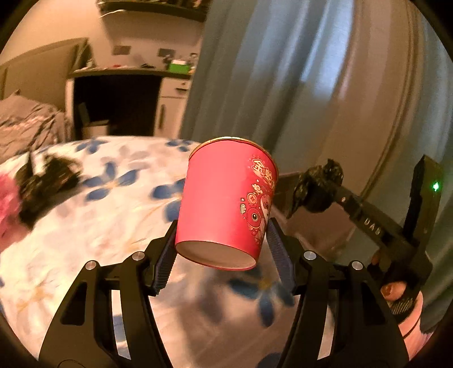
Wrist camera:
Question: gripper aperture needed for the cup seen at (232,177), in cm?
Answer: 5.6 centimetres.

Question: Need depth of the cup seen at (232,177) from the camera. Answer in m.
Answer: 0.103 metres.

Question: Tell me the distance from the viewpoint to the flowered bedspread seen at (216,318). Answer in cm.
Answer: 13.3 centimetres.

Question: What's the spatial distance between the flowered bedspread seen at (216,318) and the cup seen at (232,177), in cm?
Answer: 14.6 centimetres.

